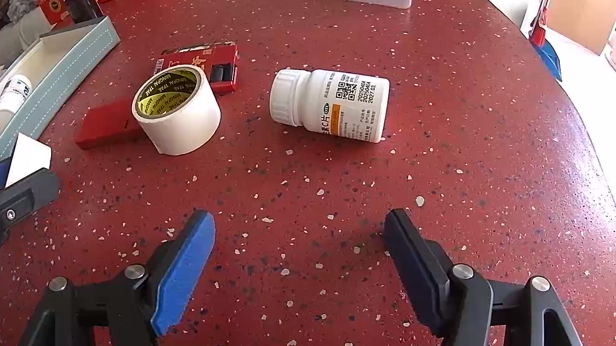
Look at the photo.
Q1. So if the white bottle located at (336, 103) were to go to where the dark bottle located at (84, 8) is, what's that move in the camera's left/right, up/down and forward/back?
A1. Left 29.6 cm; up 15.2 cm; forward 13.9 cm.

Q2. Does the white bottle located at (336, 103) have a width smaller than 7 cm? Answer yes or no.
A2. Yes.

